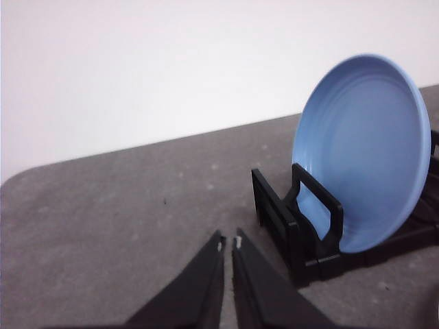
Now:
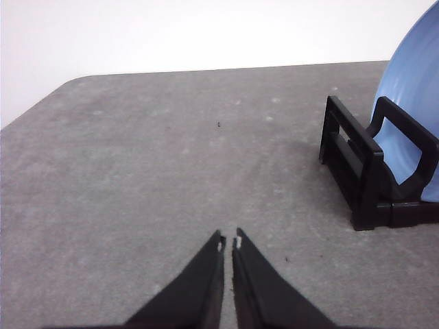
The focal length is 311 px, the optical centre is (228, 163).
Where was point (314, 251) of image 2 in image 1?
hidden
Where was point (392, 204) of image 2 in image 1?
[318, 260]
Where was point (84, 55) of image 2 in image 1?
[23, 150]
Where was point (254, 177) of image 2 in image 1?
hidden
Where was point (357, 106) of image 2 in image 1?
[284, 162]
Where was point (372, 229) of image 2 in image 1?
[308, 285]
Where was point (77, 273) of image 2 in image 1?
out of view
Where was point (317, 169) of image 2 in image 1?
[257, 233]
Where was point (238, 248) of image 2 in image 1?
on the gripper
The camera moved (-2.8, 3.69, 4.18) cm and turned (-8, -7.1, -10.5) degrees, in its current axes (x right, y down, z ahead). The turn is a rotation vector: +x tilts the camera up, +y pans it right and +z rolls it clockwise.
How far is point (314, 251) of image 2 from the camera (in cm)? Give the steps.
Match in image 1: hidden, so can't triangulate
Depth by eye ≈ 26.1 cm
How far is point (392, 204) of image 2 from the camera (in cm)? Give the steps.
Match in image 1: (318, 260)
Lens distortion: small
With the camera's turn undone = (318, 260) rotated by (8, 7.1, 10.5) degrees = (341, 235)
Shift in x = 341 - 392 = -51 px
Pixels from centre = 341 - 228 = 113 px
Depth = (focal length * move right - pixels from centre * move ahead) / shift = (311 * (-2.8) - 113 * 4.18) / (-51) = (-870.8 - 472.34) / (-51) = -1343.14 / (-51) = 26.3 cm
